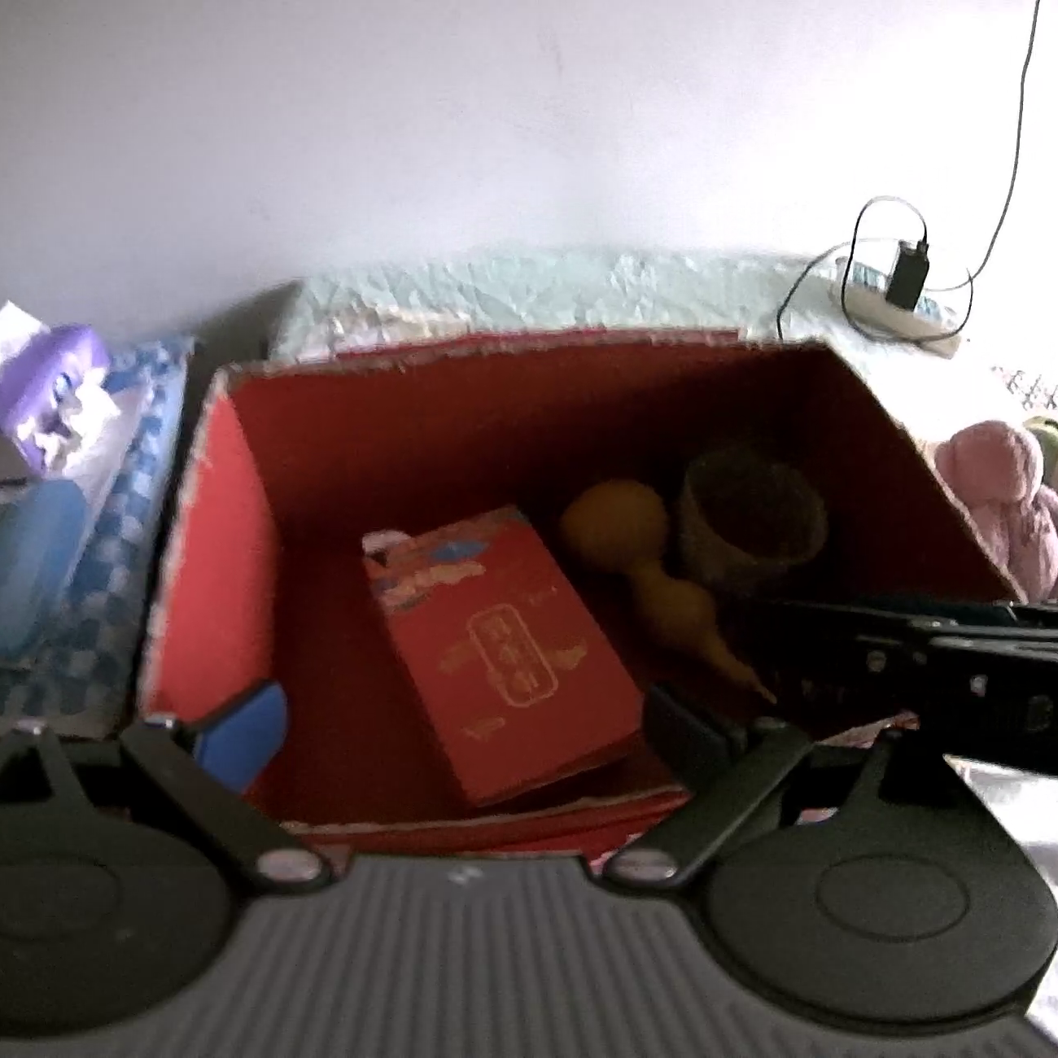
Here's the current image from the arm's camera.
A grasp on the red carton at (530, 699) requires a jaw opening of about 0.078 metres.
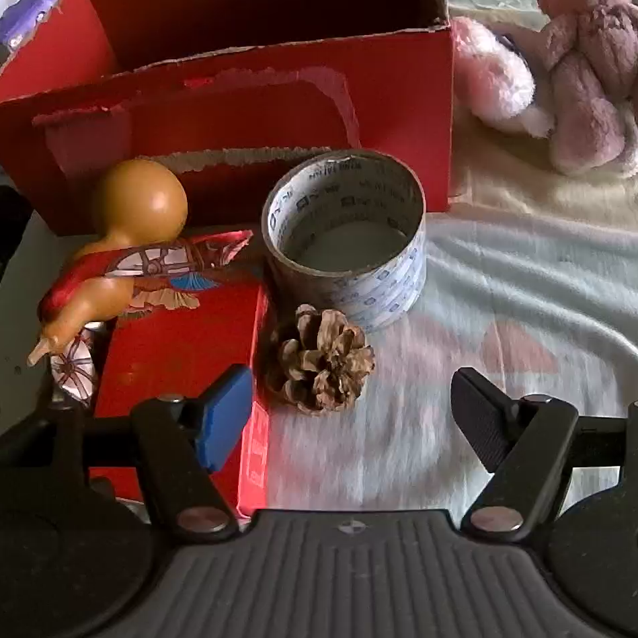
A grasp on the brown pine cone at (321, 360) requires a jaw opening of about 0.047 metres.
